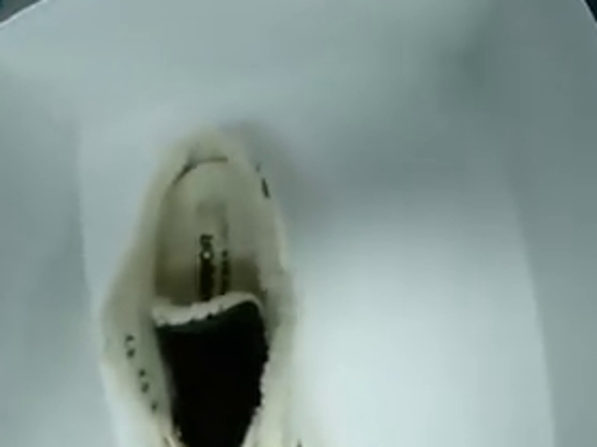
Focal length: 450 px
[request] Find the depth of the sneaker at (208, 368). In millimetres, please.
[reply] ~201 mm
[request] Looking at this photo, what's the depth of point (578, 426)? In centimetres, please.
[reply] ~21 cm
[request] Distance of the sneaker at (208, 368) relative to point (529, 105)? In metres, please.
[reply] ~0.23 m
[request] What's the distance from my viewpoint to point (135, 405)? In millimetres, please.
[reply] ~184 mm
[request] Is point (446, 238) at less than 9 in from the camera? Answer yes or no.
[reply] No
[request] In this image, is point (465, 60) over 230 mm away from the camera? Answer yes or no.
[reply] Yes
